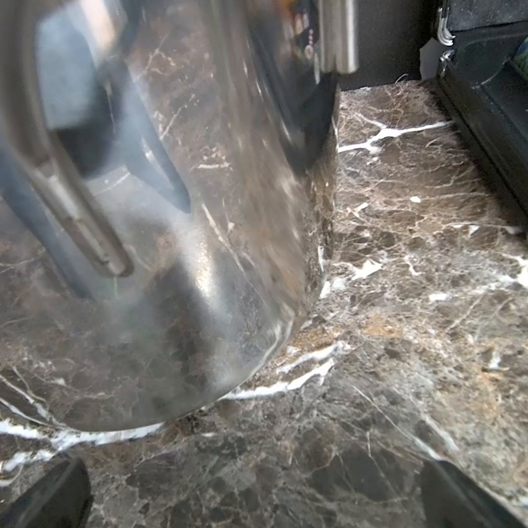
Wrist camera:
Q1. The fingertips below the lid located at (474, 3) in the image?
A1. Yes

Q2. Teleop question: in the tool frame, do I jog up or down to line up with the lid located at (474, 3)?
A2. Up

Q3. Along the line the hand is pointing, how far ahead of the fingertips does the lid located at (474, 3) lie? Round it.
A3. Approx. 11 inches

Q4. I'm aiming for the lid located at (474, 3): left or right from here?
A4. Right

